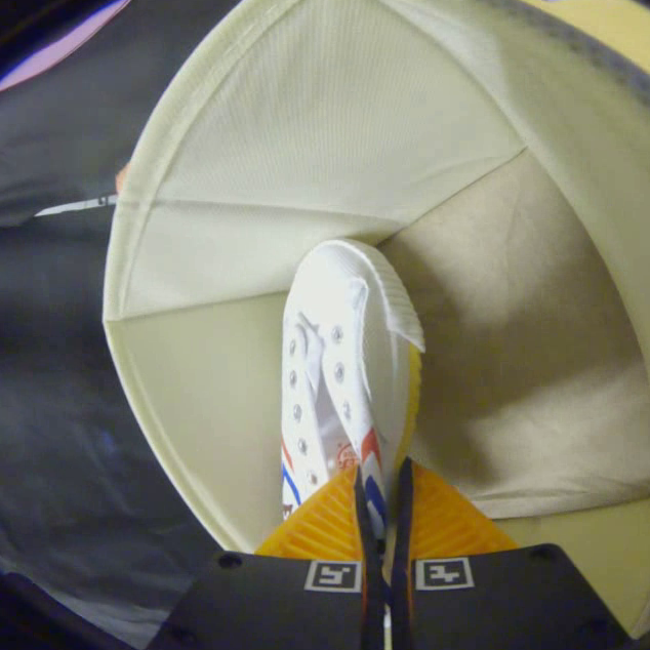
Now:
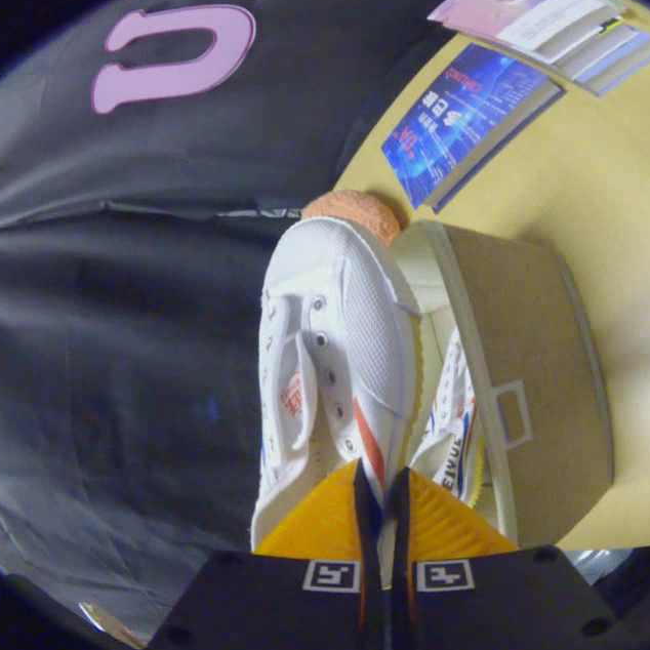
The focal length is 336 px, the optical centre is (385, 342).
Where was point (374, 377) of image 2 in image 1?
moved
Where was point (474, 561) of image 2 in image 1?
on the gripper
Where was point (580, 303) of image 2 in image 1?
[579, 220]
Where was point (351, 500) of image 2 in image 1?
on the gripper
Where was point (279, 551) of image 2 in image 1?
on the gripper
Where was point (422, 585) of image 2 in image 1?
on the gripper
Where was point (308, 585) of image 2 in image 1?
on the gripper
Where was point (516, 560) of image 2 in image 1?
on the gripper
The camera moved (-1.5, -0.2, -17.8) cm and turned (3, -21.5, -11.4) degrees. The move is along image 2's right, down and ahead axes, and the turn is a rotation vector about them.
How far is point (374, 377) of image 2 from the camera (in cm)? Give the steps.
Match in image 1: it moved, so can't triangulate
Estimated depth ≈ 12.8 cm
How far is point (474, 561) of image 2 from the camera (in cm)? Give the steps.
Match in image 1: it moves with the camera, so can't triangulate
Estimated depth ≈ 6.4 cm
